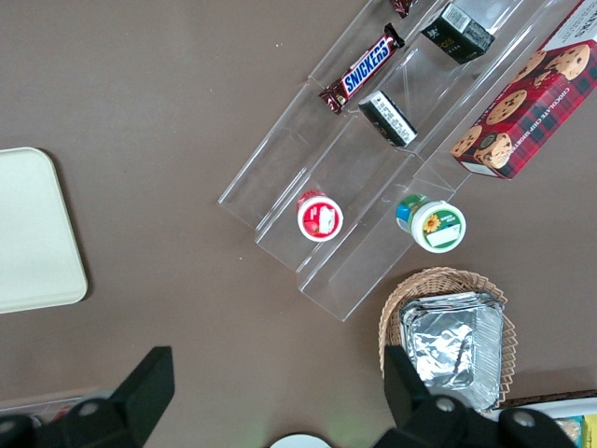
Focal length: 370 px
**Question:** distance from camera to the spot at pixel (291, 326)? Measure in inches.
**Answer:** 25.1 in

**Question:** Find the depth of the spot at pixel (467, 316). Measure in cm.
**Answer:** 59.7 cm

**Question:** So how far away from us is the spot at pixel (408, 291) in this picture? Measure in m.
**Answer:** 0.603 m

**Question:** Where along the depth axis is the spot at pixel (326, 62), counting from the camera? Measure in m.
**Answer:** 0.545 m

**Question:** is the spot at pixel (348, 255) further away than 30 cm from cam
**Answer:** yep

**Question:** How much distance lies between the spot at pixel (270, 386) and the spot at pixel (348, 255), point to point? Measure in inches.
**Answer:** 11.1 in

